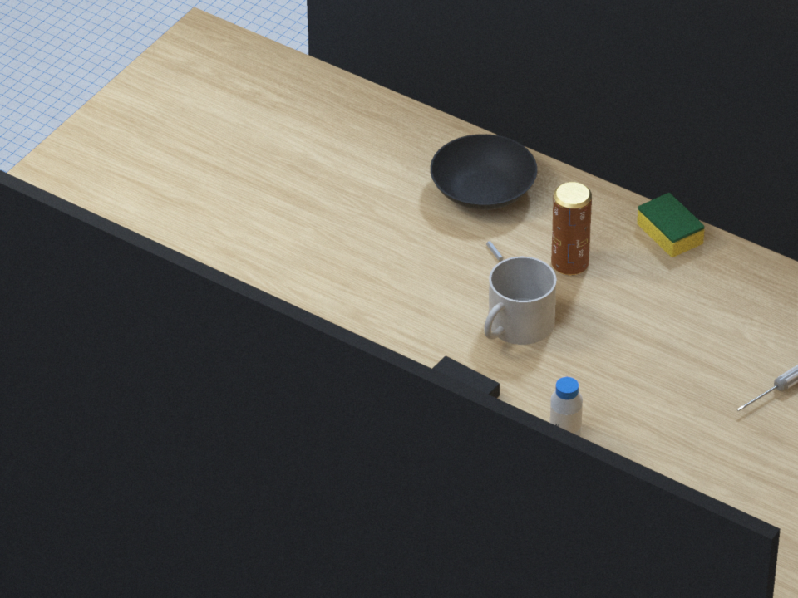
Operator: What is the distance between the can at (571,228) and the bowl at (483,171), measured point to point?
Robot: around 0.26 meters
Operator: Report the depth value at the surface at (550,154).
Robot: around 5.33 meters
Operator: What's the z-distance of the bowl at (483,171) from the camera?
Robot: around 4.83 meters
